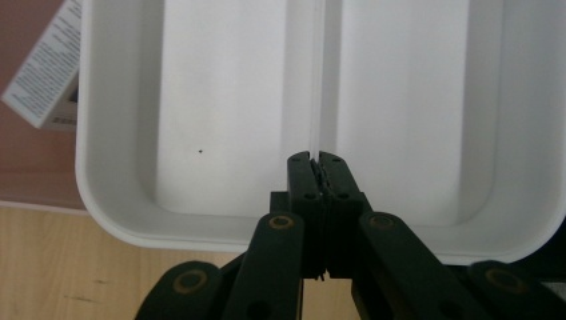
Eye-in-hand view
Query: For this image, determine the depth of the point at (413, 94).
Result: 7.1 in
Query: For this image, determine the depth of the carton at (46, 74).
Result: 7.4 in
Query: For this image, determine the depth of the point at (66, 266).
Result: 11.3 in
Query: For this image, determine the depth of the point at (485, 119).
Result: 6.9 in
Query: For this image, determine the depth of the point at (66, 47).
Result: 7.3 in
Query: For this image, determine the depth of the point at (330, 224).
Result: 3.2 in
